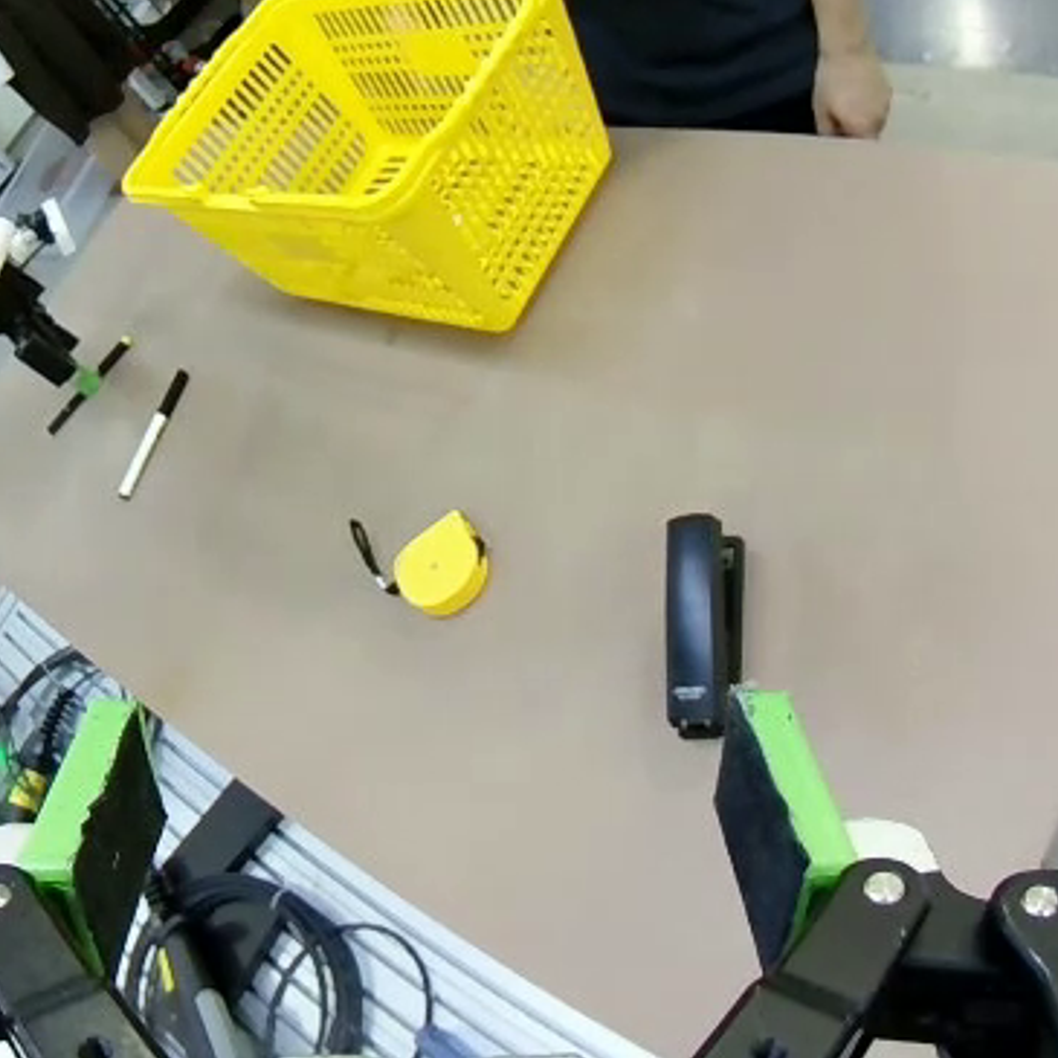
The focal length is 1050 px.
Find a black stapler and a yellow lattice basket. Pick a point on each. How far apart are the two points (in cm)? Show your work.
Black stapler: at (702, 555), depth: about 54.0 cm
Yellow lattice basket: at (471, 134), depth: about 68.8 cm
Difference across the image: about 28.3 cm
Depth difference = 68.8 - 54.0 = 14.8 cm
Total distance = sqrt(difference across the image^2 + depth difference^2) = sqrt(28.3^2 + 14.8^2) = 31.9 cm
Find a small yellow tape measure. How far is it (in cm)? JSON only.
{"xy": [439, 575], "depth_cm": 66.7}
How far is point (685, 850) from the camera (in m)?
0.50
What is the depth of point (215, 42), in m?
3.40
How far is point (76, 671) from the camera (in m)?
1.05
